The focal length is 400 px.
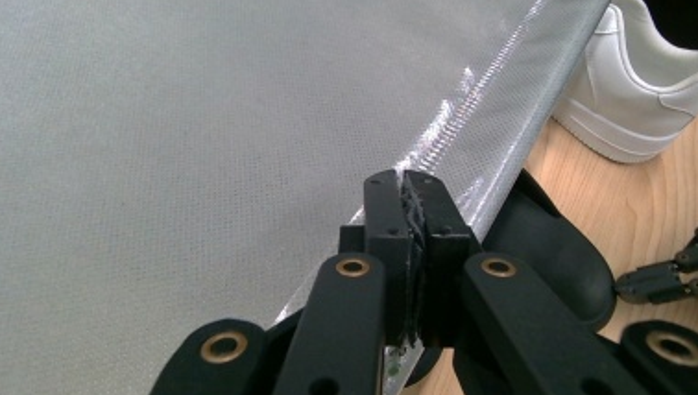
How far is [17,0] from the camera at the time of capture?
0.145 m

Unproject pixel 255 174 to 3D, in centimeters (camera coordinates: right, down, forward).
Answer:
(-2.9, -0.7, 12.7)

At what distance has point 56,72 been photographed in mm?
135

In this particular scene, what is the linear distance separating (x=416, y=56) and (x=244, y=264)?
103mm

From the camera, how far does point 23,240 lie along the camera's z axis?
0.339 feet

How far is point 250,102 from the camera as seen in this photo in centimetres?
14.4

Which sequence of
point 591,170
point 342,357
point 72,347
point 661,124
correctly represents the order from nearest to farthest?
point 342,357, point 72,347, point 661,124, point 591,170

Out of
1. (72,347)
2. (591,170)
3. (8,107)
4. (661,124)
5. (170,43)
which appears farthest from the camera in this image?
(591,170)

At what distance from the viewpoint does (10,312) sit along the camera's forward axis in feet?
0.314

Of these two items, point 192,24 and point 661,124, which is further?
point 661,124

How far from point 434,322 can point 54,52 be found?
0.150 metres

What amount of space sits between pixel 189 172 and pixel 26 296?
4.9 cm

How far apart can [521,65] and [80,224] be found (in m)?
0.154

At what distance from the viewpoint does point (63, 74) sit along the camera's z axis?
0.134 metres

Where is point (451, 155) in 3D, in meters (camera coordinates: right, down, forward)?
(0.032, -0.013, 0.125)

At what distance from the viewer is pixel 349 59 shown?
153 millimetres

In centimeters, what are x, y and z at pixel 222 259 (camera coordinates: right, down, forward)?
(-3.4, 1.7, 10.9)

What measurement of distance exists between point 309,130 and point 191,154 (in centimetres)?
4.0

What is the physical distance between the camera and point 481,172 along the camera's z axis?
0.114 meters

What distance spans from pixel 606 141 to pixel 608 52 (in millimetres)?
84

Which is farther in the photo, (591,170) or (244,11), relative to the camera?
(591,170)

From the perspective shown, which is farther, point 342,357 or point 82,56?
point 82,56

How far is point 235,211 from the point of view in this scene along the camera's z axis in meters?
0.117
